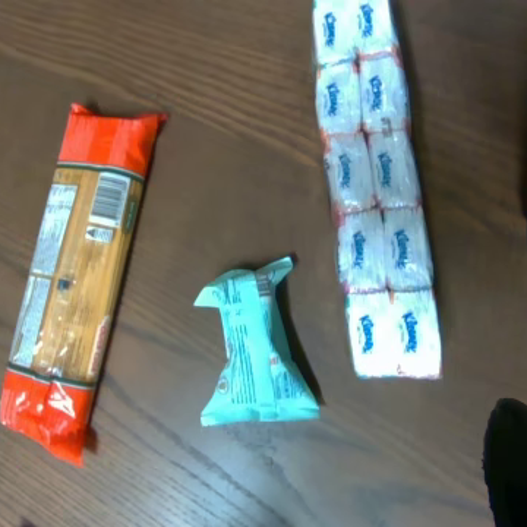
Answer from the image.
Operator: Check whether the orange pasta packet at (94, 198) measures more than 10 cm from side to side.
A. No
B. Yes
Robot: A
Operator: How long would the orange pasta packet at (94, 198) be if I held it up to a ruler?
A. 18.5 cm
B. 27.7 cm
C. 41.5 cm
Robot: B
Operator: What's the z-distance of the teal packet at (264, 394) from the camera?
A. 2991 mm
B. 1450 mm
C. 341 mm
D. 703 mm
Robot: C
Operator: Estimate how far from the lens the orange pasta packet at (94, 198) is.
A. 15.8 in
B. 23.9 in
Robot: A
